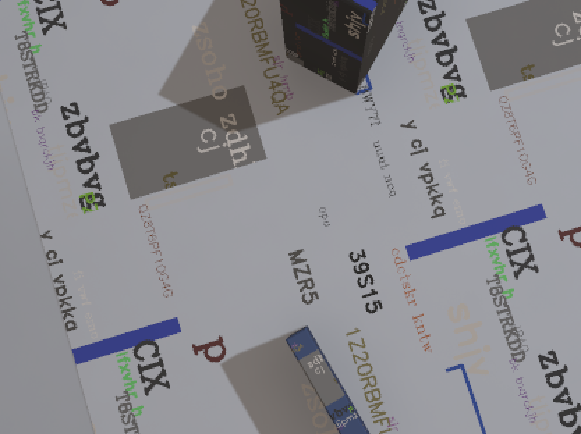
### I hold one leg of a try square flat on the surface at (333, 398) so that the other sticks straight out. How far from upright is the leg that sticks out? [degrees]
1

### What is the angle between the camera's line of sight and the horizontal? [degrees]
80

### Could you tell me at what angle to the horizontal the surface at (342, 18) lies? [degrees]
90

